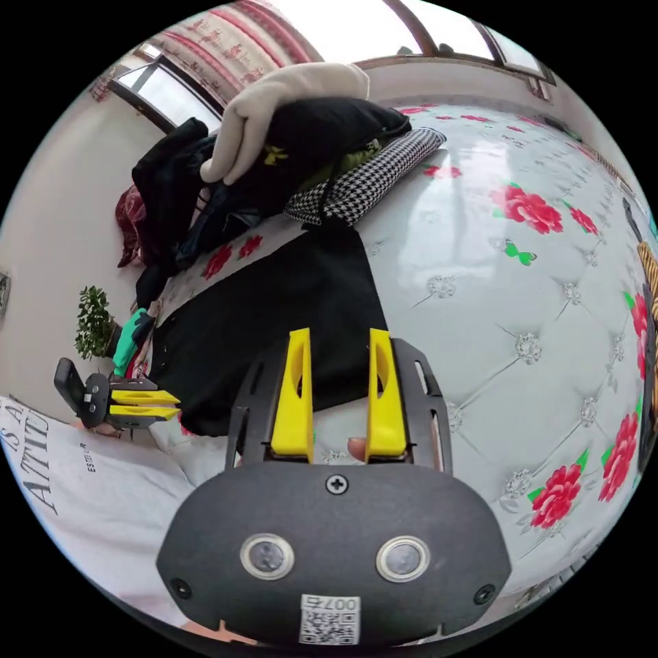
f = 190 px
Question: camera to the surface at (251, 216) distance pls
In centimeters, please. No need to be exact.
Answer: approx. 45 cm

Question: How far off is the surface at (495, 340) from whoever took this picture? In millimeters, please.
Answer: approx. 158 mm

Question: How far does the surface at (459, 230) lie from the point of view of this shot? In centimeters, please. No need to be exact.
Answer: approx. 22 cm

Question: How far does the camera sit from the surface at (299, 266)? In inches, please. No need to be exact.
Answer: approx. 11 in

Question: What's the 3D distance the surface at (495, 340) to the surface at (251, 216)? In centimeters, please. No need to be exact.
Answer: approx. 59 cm

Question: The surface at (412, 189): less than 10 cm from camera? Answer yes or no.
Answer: no

